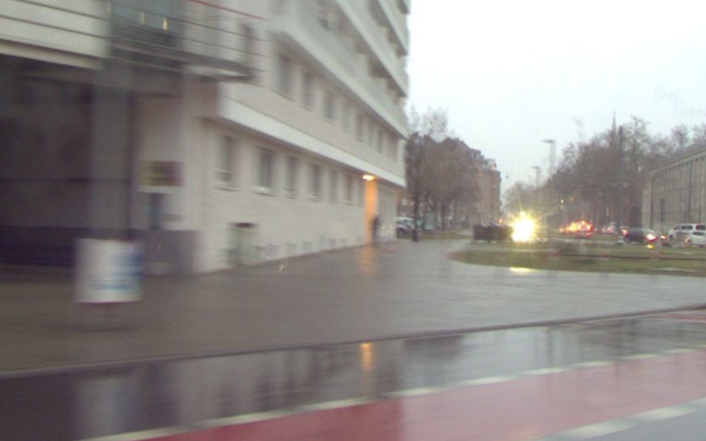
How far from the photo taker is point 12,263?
21411 millimetres

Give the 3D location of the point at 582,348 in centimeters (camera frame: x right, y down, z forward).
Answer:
(304, 163, 1099)

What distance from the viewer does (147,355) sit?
9.72 m

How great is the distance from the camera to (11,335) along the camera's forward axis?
1058 centimetres

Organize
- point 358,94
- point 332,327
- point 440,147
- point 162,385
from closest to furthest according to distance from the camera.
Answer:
point 332,327 < point 162,385 < point 358,94 < point 440,147

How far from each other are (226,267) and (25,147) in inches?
243

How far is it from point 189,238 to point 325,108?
51.5 feet

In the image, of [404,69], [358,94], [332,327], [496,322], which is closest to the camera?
[332,327]

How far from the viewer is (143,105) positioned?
68.1 feet

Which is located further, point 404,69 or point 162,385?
point 404,69

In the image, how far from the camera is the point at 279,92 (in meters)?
25.8

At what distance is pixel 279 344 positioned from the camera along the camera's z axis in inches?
427

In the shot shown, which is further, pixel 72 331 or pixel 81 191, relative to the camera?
pixel 81 191

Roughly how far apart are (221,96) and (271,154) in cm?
708

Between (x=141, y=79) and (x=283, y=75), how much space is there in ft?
26.0

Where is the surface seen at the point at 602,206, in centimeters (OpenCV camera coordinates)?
(2033, -110, 6766)

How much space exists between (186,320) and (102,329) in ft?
4.47

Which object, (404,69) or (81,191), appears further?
(404,69)

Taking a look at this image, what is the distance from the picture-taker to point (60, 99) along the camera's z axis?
833 inches

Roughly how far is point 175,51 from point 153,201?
13.1ft

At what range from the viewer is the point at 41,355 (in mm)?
9416

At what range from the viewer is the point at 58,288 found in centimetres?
1549

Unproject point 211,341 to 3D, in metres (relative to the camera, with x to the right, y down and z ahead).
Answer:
(-1.86, 1.53, 10.70)
